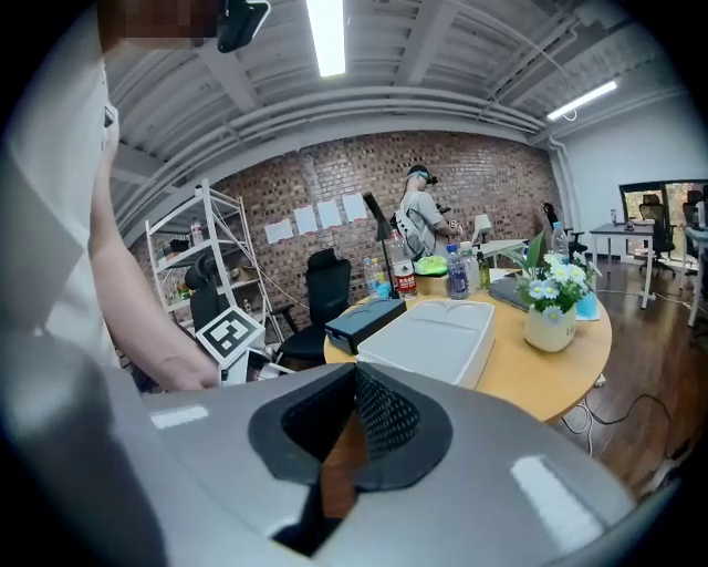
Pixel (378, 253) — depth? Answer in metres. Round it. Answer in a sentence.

As far as I can tell, pixel (378, 253) is 1.8 m from the camera.

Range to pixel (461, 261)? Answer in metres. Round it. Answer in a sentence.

Along the camera's viewing axis, pixel (461, 261) is 0.5 m out.

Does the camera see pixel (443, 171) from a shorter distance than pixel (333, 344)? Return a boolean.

False

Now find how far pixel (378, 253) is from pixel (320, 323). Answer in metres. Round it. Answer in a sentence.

A straight line from pixel (320, 323) to pixel (378, 253) would be 1.0 m long.

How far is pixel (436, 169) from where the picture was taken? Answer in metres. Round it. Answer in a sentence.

The distance from the camera to pixel (436, 169) is 1.7 m.

